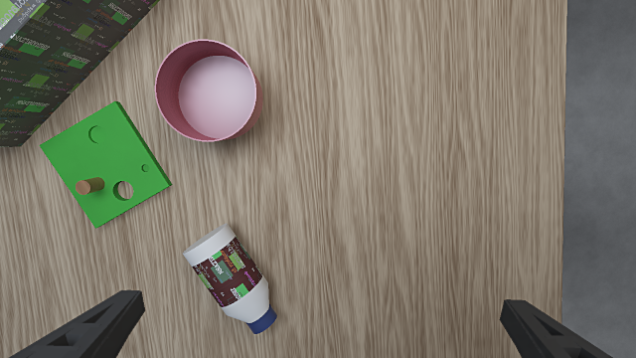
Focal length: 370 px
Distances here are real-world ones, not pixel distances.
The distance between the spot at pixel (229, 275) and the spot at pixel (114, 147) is 17.3 centimetres.
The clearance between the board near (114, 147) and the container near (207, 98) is 4.9 centimetres.
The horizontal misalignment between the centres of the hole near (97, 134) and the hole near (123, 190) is 6.1 centimetres.
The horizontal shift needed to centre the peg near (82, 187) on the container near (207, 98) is 15.2 centimetres.
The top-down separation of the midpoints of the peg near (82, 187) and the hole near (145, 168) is 5.0 centimetres.
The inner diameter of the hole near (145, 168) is 0.8 centimetres.
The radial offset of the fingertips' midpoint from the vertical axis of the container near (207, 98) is 11.7 centimetres.
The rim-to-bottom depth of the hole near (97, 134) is 0.4 centimetres.
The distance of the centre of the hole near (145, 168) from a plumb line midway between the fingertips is 16.2 centimetres.
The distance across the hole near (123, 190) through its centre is 2.1 centimetres.
